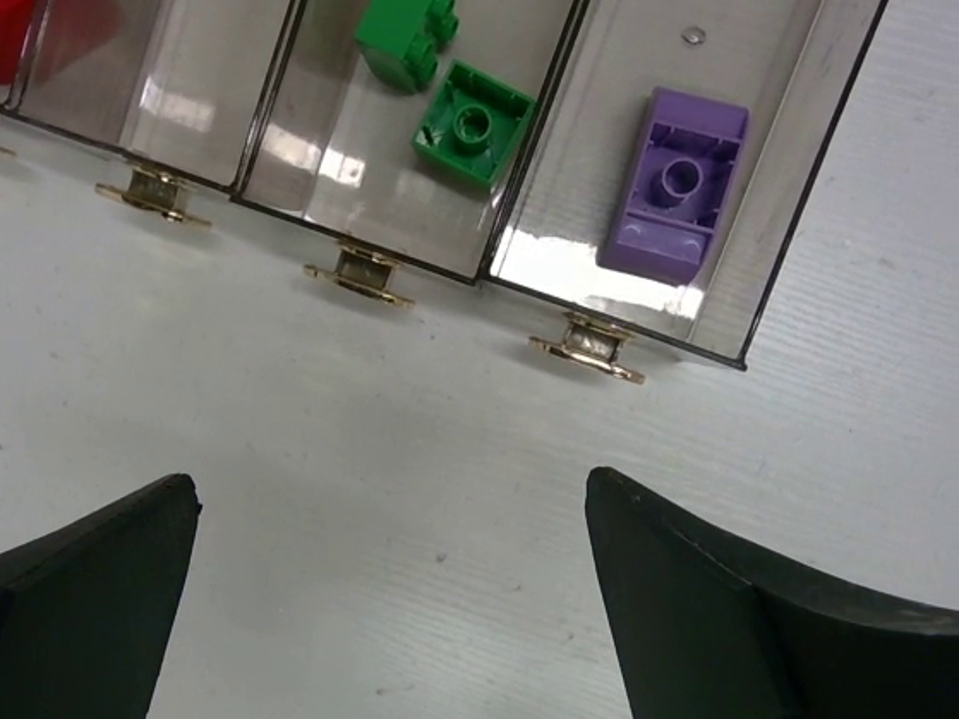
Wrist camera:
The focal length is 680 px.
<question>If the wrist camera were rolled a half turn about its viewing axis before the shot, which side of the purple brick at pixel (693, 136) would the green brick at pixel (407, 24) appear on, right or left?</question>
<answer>right</answer>
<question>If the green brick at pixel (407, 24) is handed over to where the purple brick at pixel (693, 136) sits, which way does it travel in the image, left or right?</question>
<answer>right</answer>
